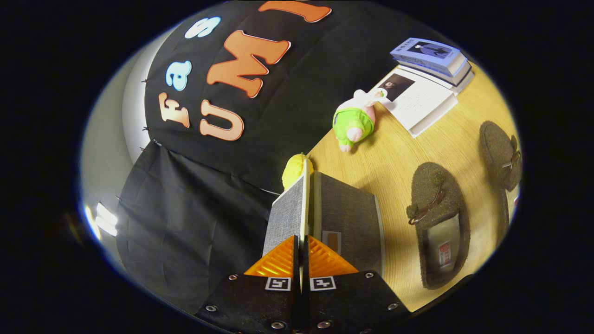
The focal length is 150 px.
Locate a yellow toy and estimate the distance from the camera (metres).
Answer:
(294, 169), 0.592 metres

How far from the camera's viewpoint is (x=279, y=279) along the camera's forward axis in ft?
0.218

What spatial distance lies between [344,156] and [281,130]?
1.386ft

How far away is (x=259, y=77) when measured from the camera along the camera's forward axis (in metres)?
0.518

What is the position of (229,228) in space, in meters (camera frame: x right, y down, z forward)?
(-0.518, 0.458, 0.942)

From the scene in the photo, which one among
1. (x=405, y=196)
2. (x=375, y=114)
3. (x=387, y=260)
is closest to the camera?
(x=387, y=260)

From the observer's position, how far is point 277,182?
1.211 meters

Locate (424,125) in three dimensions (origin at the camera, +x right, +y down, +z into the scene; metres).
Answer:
(0.260, -0.114, 0.226)

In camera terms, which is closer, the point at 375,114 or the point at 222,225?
the point at 375,114

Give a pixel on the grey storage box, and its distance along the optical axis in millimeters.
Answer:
(345, 218), 205 millimeters

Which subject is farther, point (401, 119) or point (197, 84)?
point (197, 84)

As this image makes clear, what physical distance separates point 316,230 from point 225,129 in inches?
34.41

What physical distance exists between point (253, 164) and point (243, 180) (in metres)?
0.208

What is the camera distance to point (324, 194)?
206 millimetres

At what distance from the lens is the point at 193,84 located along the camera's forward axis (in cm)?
51.7

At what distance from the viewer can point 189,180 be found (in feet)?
3.132

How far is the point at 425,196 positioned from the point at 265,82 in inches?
28.13

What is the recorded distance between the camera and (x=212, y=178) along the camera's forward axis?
103.7 centimetres

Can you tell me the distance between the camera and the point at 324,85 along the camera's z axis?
0.533 meters
